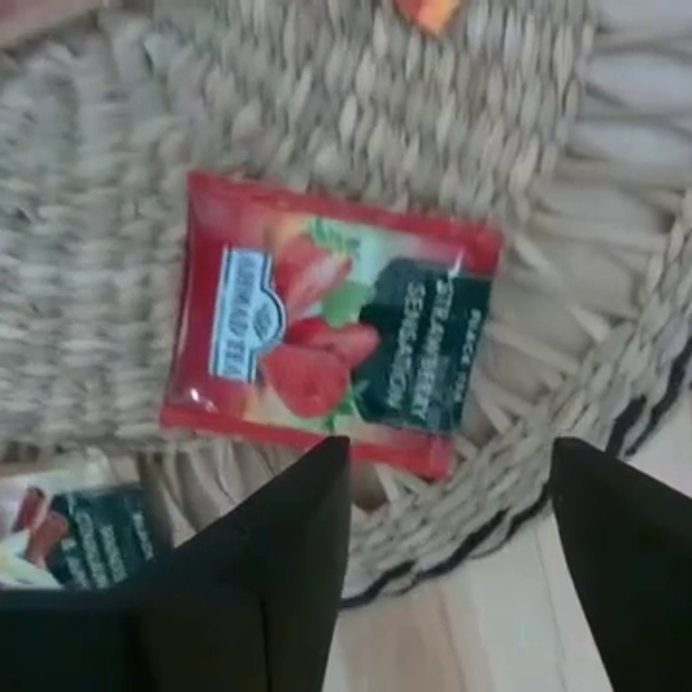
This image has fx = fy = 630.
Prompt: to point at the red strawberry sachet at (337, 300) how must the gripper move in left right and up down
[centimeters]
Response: Left 2.4cm / up 1.3cm

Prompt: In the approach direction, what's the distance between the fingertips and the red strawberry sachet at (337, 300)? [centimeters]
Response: Around 5.1cm

